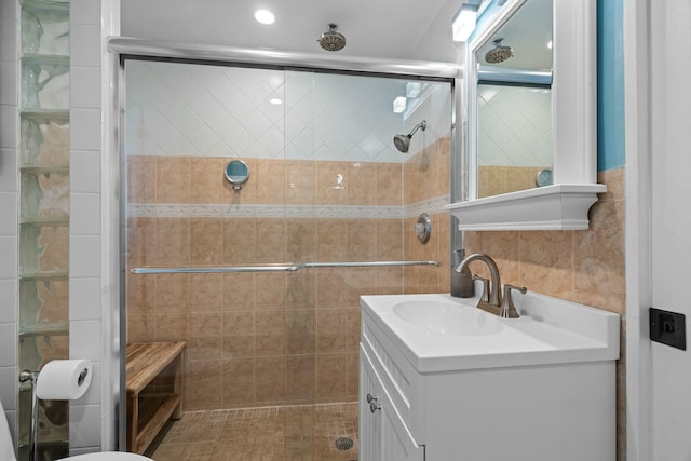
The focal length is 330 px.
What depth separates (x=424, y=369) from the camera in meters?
0.65

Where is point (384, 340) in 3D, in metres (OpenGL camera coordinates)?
(0.11, -0.31, -0.93)

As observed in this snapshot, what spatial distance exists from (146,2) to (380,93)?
124cm

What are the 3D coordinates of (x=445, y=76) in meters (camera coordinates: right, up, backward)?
(0.47, 0.72, -1.54)

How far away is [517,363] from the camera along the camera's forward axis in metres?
0.69

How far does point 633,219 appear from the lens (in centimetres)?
68

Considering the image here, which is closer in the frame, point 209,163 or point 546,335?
point 546,335

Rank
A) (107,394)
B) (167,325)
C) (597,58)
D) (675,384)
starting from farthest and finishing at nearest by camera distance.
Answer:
(167,325), (107,394), (597,58), (675,384)

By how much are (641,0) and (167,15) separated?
1954 millimetres

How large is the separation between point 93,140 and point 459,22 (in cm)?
150

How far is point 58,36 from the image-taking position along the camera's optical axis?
1275 millimetres

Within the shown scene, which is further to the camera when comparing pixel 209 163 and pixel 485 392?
pixel 209 163

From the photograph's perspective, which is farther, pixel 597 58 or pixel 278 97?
pixel 278 97

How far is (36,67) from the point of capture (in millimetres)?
1269

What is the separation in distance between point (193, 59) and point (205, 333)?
1.26 meters

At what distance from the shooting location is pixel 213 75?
4.97 feet

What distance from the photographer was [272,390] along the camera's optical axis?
1635mm

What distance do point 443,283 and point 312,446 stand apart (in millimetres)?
988

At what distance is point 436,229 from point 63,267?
160cm

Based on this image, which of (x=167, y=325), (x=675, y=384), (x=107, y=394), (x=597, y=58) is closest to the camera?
(x=675, y=384)

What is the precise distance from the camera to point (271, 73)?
5.07ft

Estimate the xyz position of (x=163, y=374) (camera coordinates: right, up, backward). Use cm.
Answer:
(-84, -66, -153)

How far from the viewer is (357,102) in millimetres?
1613
